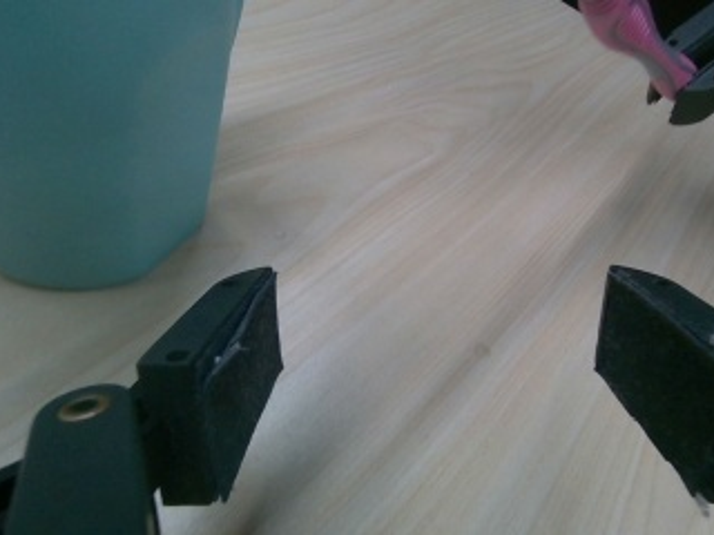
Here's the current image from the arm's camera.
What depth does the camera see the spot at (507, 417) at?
6.3 in.
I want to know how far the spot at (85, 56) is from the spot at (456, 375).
5.3 in.
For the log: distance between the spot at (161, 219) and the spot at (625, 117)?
12.7 in.
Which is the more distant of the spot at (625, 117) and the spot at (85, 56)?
The spot at (625, 117).
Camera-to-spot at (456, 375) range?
6.5 in.
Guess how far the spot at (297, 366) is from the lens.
6.0 in.
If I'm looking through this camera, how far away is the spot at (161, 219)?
5.8 in.
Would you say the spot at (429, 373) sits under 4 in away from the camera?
No.
